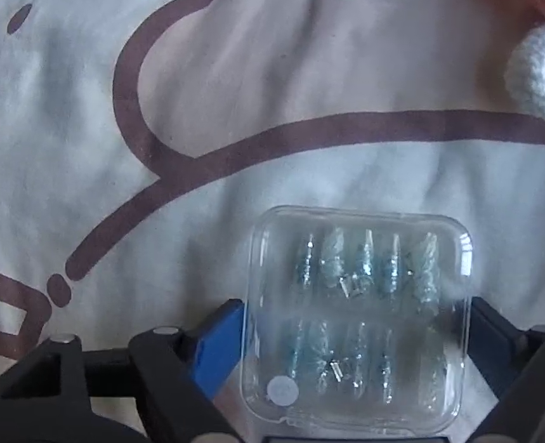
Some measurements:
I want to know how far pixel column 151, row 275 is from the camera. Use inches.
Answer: 7.0
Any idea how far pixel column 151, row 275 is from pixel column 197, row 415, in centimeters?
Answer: 11.0
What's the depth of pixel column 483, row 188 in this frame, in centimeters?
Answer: 15.2
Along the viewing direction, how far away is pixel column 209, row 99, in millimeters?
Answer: 179
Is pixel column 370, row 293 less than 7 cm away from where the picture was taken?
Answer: no
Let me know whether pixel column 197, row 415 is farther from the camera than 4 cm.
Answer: yes
